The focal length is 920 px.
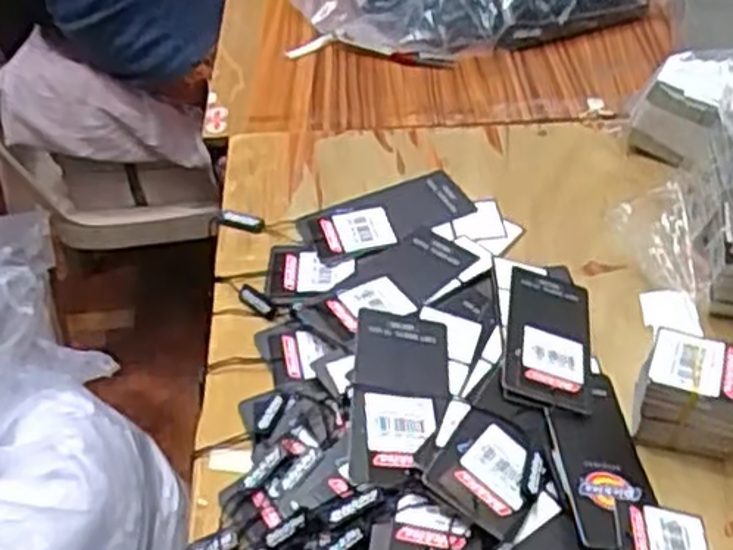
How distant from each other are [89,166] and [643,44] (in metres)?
0.80

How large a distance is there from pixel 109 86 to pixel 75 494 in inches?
20.56

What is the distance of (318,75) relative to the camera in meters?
0.78

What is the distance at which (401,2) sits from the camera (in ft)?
2.43

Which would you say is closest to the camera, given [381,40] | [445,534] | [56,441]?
[445,534]

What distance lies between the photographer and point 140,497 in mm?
1055

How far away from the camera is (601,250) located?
56.3cm

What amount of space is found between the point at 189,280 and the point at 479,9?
1218mm

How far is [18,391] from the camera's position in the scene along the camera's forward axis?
1.11m

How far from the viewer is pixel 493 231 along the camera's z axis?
0.58 meters

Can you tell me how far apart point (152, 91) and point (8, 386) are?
391mm

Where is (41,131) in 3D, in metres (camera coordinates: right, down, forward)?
(-0.415, -0.186, 1.252)

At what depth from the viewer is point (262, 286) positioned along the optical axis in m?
0.56

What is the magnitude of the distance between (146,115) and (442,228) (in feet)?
2.44

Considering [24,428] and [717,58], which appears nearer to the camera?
[717,58]

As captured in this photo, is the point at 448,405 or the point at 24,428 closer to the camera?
the point at 448,405

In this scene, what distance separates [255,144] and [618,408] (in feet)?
1.04

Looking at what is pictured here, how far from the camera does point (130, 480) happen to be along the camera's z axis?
1.04 m

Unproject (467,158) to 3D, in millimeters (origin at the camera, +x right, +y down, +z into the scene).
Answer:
(70, -81, 632)

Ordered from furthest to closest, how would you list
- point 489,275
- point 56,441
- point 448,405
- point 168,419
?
1. point 168,419
2. point 56,441
3. point 489,275
4. point 448,405

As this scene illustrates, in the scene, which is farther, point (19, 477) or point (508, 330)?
point (19, 477)

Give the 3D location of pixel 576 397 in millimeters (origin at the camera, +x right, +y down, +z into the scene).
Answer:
(109, 64, 467)

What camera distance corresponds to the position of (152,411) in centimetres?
161.5
